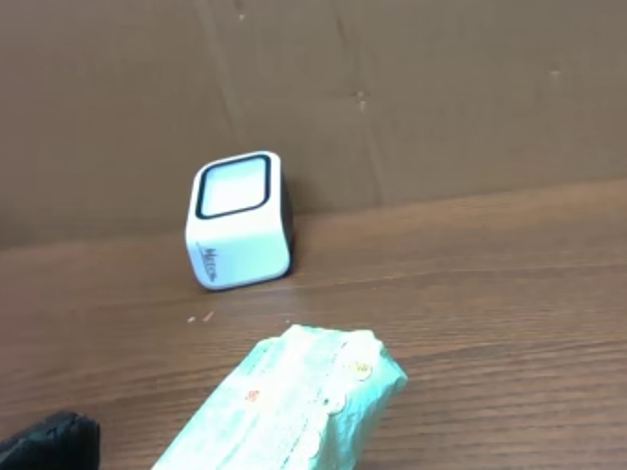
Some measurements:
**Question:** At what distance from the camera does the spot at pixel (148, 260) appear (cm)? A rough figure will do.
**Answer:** 68 cm

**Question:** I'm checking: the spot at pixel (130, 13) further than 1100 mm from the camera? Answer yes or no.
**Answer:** no

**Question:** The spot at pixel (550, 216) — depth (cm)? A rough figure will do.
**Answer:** 53 cm

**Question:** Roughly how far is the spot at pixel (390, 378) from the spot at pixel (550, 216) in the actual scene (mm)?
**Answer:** 369 mm

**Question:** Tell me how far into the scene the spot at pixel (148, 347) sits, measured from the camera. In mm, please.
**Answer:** 516 mm

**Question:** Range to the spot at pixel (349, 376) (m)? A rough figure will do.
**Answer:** 0.21 m

